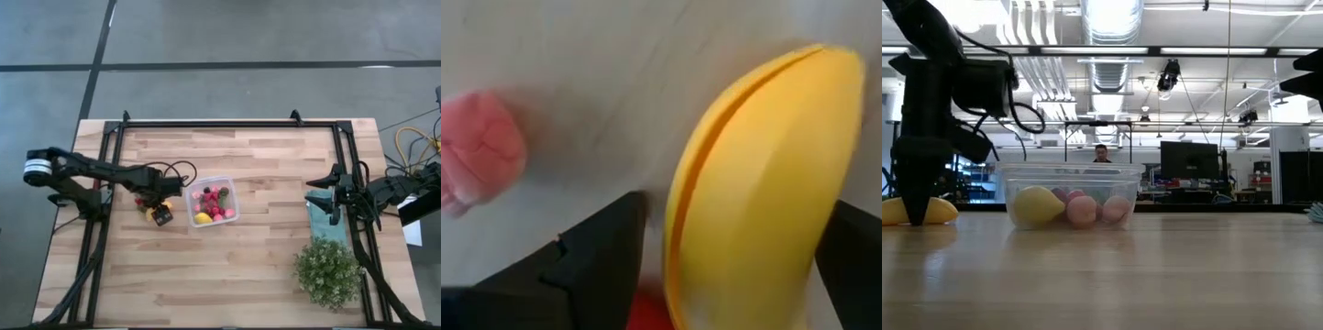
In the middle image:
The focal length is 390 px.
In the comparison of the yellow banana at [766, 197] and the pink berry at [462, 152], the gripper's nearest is the yellow banana.
